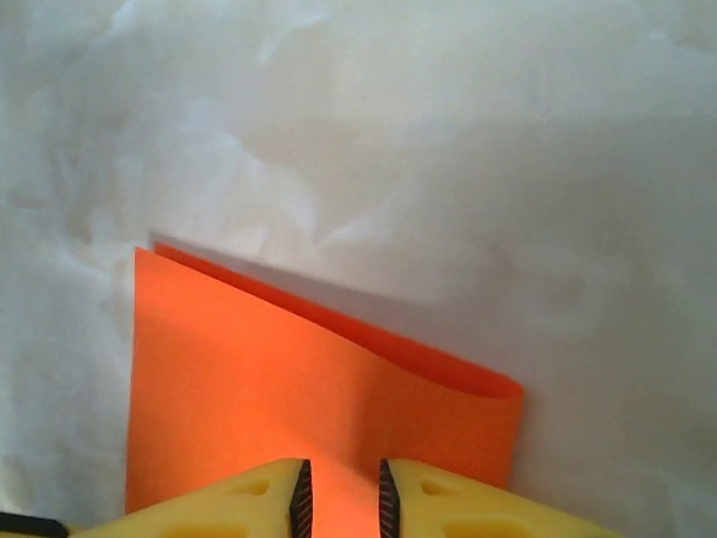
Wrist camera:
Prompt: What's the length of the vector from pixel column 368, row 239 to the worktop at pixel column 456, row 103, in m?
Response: That's roughly 0.028 m.

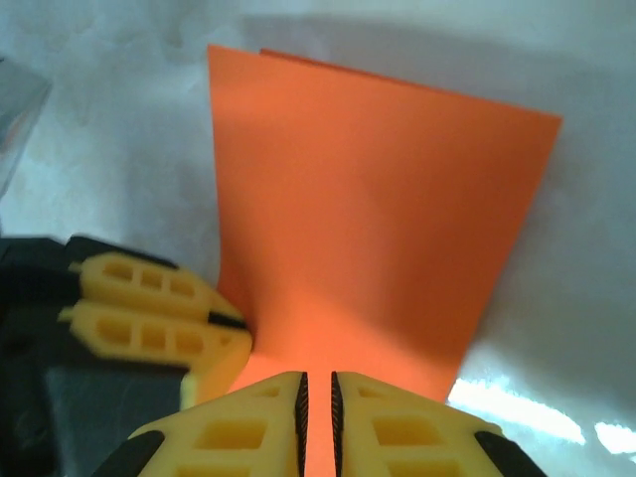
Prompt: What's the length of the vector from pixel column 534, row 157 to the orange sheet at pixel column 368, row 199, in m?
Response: That's roughly 0.045 m.

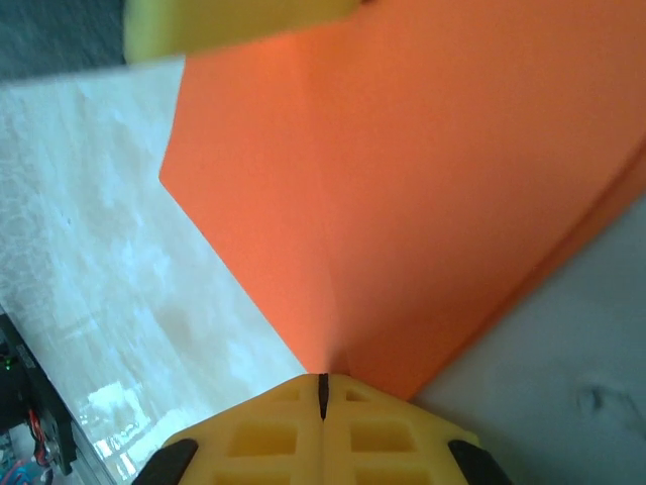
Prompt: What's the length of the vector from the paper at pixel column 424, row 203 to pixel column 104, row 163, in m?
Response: That's roughly 0.140 m.

